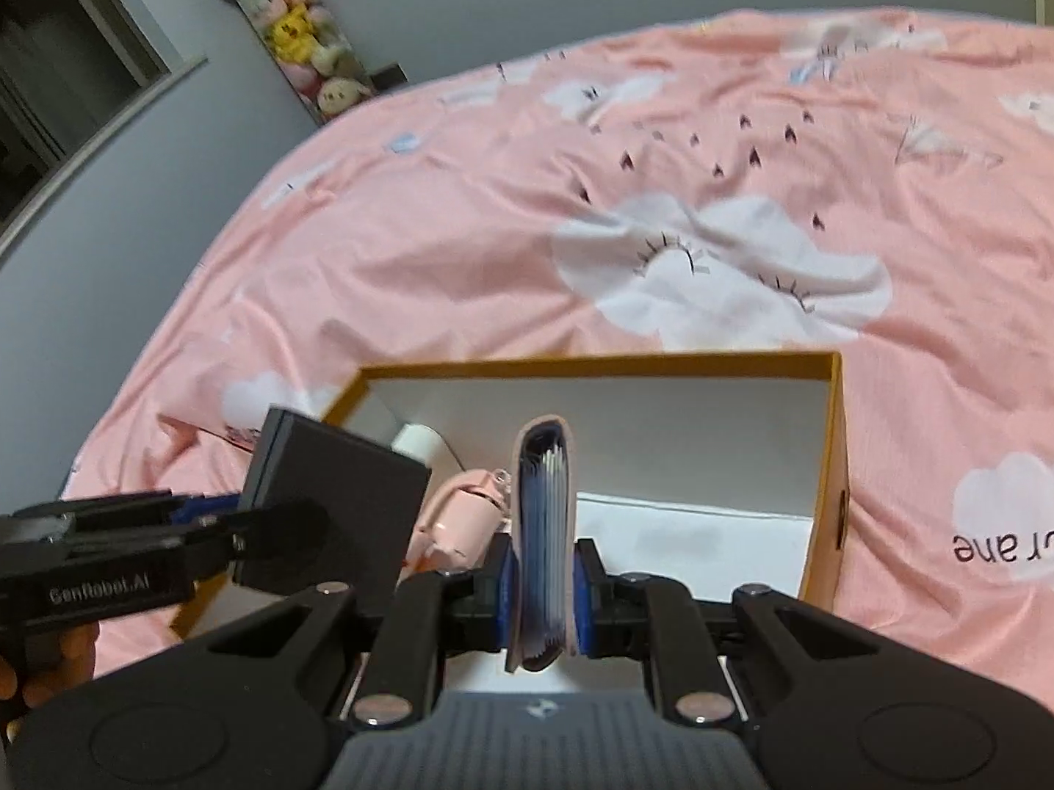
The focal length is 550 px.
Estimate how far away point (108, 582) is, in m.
0.116
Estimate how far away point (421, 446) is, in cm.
34.4
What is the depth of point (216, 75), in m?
1.262
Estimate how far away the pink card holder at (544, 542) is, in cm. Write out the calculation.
Physical size ~ 1.4 cm
Opposite edges: (512, 541), (572, 544)
Size in pixels = sqrt((572 - 512)**2 + (544 - 541)**2) = 60 px
Distance = focal length * physical size / size in pixels = 550 * 1.4 / 60 = 12.8 cm
